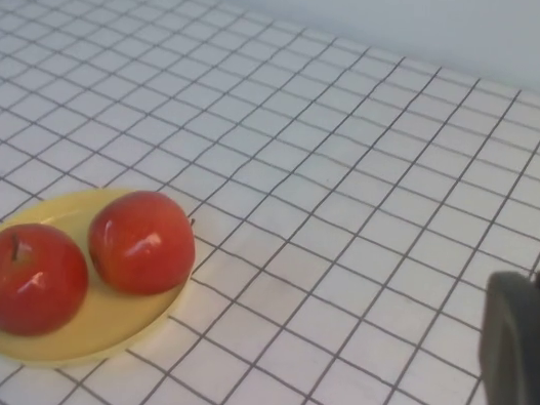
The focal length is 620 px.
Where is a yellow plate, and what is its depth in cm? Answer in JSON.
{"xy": [111, 320], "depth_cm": 45.6}
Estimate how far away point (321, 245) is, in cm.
51.6
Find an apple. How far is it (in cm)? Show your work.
Position in the image: (140, 238)
Edges: (90, 253), (192, 233)
Size in the image = √((192 - 90)² + (253 - 233)²) = 104 px
Real size ≈ 7.4 cm
Depth = focal length × real size / size in the image = 620 × 7.4 / 104 = 44.1 cm
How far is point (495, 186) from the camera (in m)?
0.57
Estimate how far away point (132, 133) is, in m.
0.63
